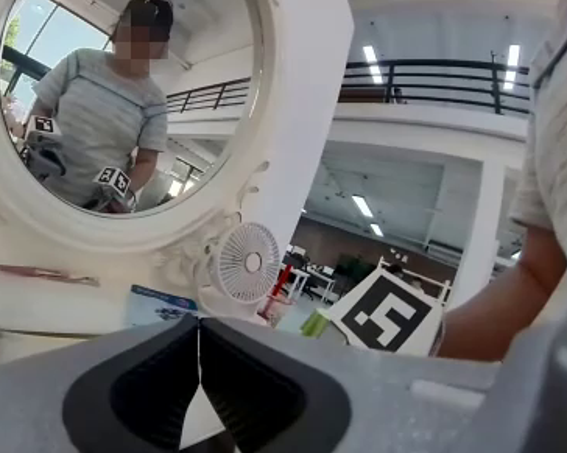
Need depth of the spot at <228, 153> from the camera.
1: 46.1 centimetres
2: 21.7 centimetres
3: 97.6 centimetres
1

From the camera, how far is the spot at <391, 156>?
1: 175.6 centimetres
2: 278.7 centimetres
3: 442.1 centimetres
4: 110.7 centimetres
2

I'd like the distance from the camera to the spot at <102, 344>.
1: 2.9 centimetres
2: 6.0 centimetres
3: 1.4 centimetres
2

